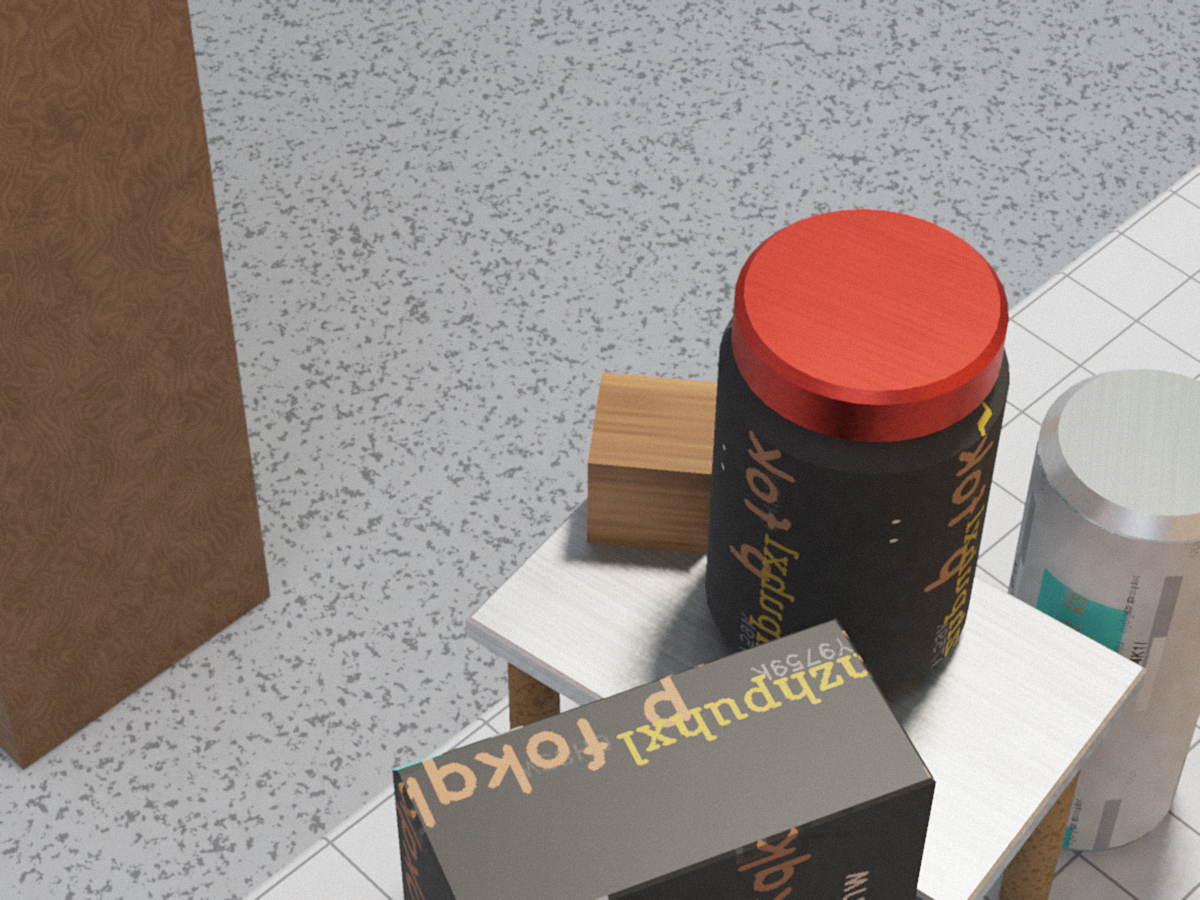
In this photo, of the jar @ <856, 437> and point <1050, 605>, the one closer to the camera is the jar @ <856, 437>.
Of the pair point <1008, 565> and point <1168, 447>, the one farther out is point <1008, 565>.
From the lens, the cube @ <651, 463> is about 60.0 centimetres away.
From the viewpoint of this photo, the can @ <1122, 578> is 59.8 centimetres away.
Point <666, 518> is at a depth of 61.2 centimetres.
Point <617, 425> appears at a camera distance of 60.8 centimetres.
